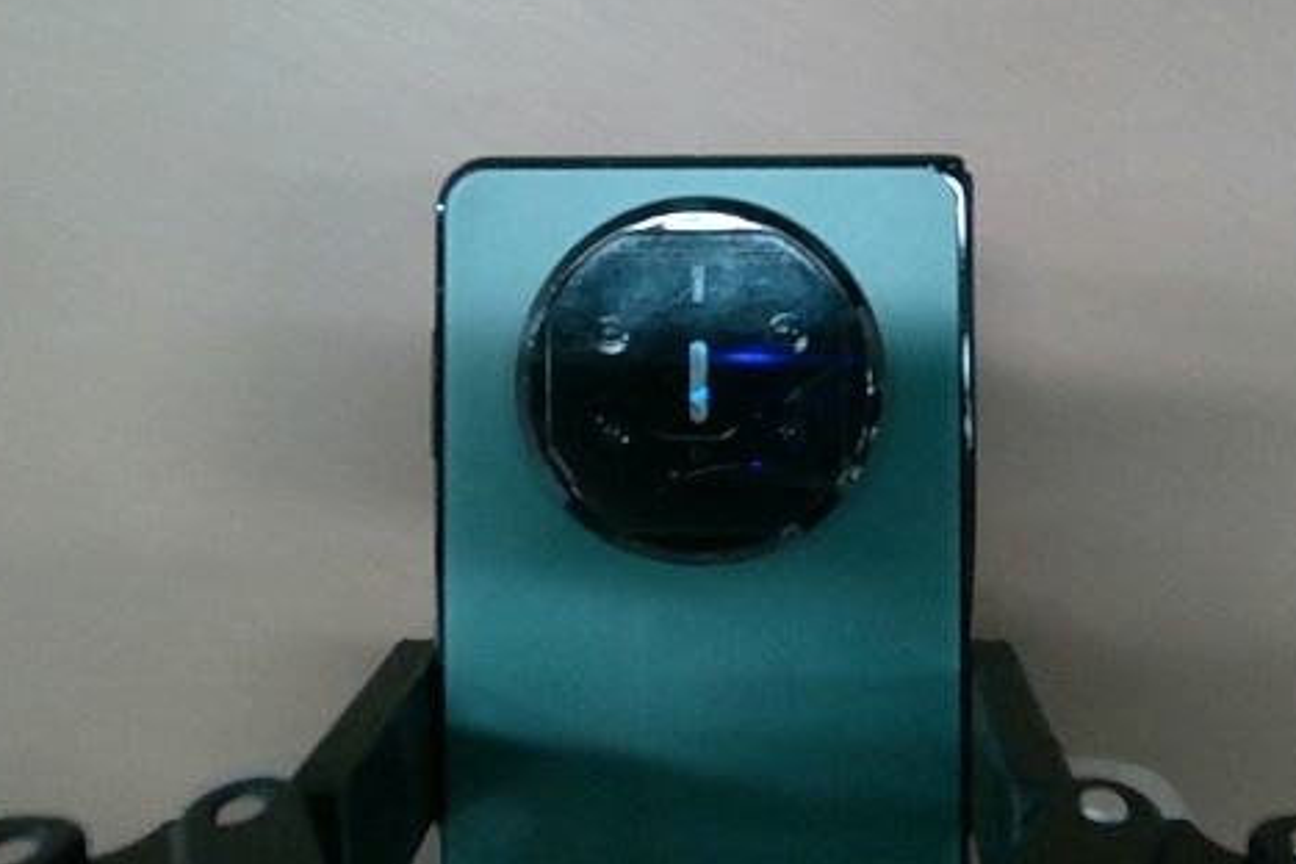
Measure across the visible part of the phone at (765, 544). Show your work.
True size: about 6.6 cm
Edges: (438, 544), (970, 544)
Apparent size = 970 - 438 = 532 px
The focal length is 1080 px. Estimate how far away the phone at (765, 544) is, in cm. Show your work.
Depth = focal length * true size / apparent size = 1080 * 6.6 / 532 = 13.4 cm
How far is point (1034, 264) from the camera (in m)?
0.20
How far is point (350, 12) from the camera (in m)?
0.19
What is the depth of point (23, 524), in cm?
19.2
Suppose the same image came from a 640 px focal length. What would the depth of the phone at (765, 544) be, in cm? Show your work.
Depth = focal length * true size / apparent size = 640 * 6.6 / 532 = 7.9 cm
